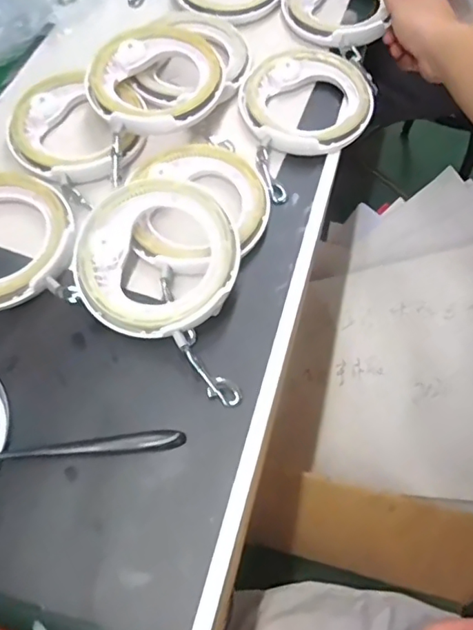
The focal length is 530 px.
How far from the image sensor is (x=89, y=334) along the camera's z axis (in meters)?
0.44

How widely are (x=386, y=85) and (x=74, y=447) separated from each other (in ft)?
2.67

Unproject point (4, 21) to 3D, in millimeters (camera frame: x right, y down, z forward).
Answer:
(-262, -332, 579)

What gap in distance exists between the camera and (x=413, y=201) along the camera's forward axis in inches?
34.22

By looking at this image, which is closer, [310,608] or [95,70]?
[95,70]

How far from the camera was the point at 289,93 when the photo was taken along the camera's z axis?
546 millimetres

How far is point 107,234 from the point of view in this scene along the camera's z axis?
0.43 metres

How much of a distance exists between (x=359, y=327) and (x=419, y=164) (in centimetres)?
74.9

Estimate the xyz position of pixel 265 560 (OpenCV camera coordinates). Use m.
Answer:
(0.051, 0.420, 0.939)

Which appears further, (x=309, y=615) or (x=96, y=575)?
(x=309, y=615)

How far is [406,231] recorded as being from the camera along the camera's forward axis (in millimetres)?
873

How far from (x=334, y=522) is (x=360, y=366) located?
254 millimetres

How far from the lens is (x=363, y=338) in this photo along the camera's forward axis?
0.91m

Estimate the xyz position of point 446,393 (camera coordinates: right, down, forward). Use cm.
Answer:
(32.3, 11.8, 80.5)

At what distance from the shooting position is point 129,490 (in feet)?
1.29

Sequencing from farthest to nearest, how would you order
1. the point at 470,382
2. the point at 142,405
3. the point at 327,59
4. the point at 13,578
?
1. the point at 470,382
2. the point at 327,59
3. the point at 142,405
4. the point at 13,578

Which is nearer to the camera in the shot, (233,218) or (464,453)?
(233,218)

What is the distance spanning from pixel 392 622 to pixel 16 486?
383mm

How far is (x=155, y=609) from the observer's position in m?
0.36

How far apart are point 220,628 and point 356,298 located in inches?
25.23

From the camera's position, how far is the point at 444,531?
78.8 centimetres

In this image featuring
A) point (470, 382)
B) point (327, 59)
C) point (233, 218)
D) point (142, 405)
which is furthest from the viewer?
point (470, 382)

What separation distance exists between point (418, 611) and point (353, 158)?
3.323 feet
